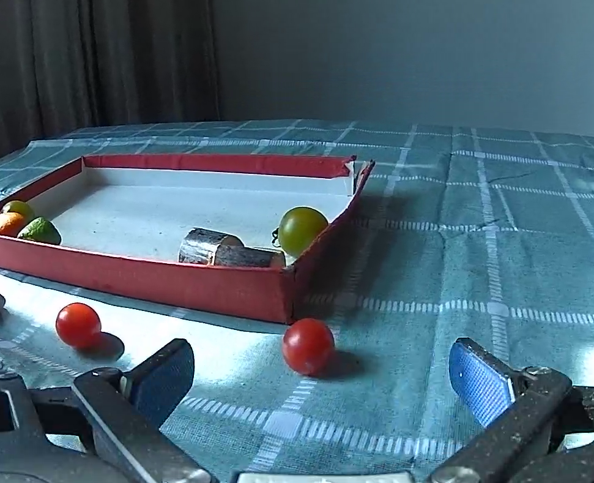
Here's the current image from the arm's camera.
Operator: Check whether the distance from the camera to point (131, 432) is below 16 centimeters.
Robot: Yes.
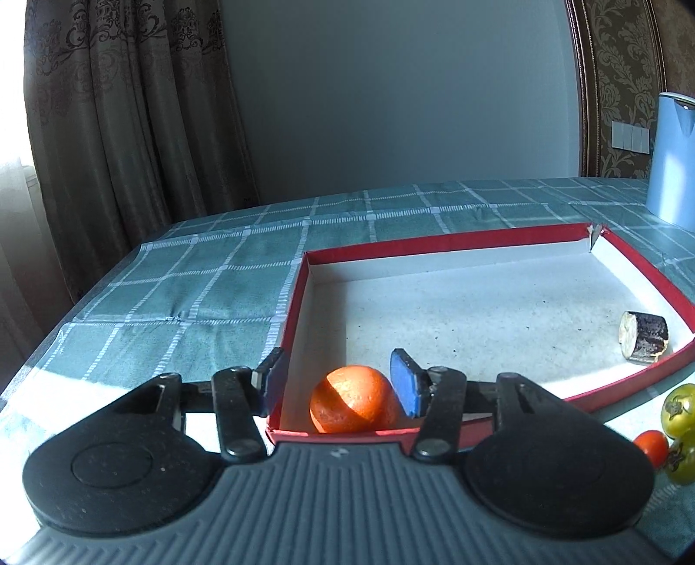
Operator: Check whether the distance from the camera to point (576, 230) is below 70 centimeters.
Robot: Yes.
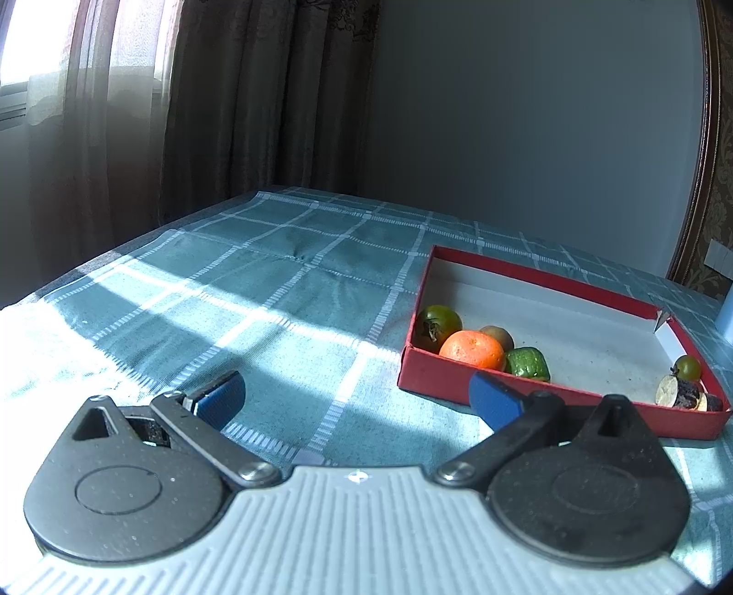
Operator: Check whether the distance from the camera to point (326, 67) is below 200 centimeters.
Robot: Yes.
